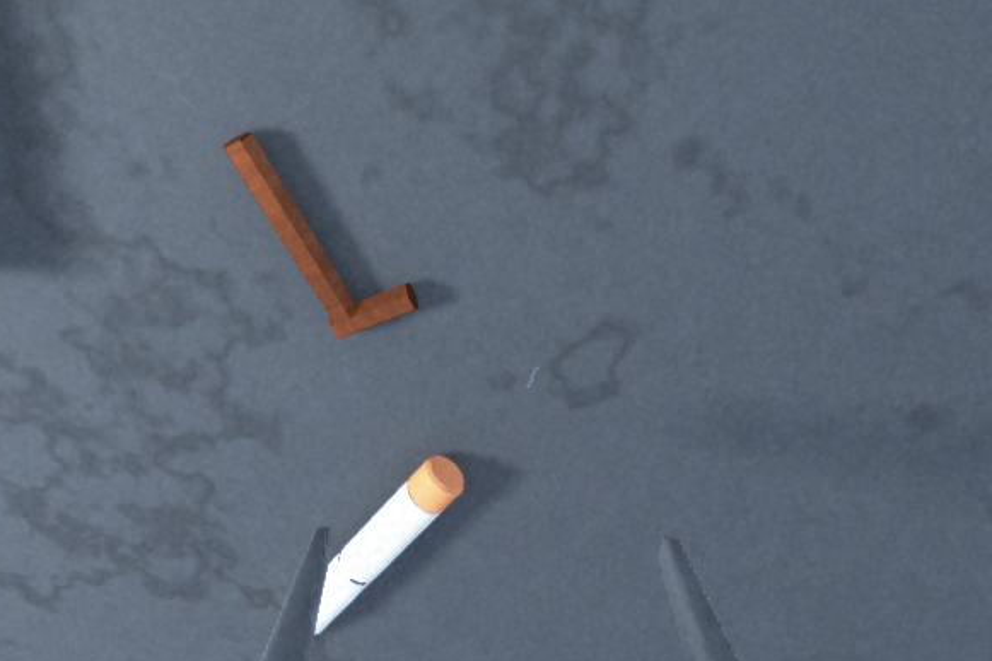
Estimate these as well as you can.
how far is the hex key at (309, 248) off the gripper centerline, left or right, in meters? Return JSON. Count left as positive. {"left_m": 0.04}
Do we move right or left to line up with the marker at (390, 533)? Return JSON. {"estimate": "left"}
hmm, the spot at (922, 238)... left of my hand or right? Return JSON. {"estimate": "right"}
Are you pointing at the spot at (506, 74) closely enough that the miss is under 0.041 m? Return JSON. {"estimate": false}
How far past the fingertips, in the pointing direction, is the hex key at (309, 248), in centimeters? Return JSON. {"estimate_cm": 5}
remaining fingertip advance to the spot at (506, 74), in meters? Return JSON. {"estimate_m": 0.05}
